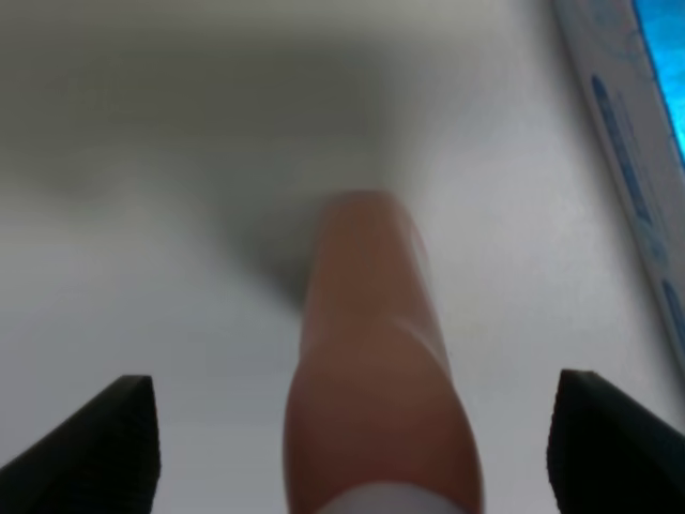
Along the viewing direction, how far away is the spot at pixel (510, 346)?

198 millimeters or so.

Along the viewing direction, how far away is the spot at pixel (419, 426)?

96 millimeters or so.

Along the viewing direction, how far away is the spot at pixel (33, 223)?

183 millimeters or so.

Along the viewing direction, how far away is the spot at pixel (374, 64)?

168 millimeters or so.

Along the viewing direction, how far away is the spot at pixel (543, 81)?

170 millimeters or so.

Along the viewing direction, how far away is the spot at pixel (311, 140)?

175 millimeters or so.

